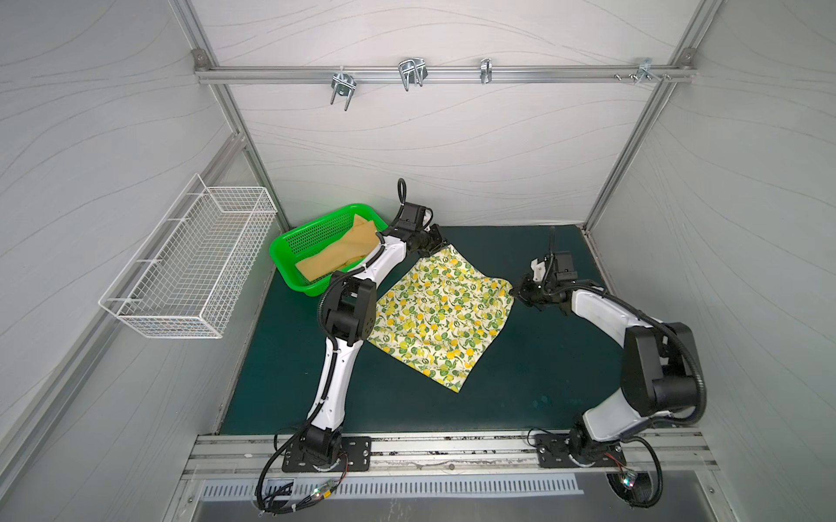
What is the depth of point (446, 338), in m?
0.943
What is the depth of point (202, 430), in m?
0.786
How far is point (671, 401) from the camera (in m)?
0.462
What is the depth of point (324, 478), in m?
0.723
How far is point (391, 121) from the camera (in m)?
0.943
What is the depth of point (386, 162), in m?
1.065
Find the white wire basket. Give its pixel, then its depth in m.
(191, 273), 0.702 m
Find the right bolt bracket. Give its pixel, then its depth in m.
(644, 69), 0.786 m
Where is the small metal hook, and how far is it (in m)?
(485, 75), 0.800 m
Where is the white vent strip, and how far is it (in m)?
(212, 490), 0.708 m
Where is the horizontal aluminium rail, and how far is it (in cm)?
(434, 75), 81.9 cm
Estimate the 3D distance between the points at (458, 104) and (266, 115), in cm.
55.9
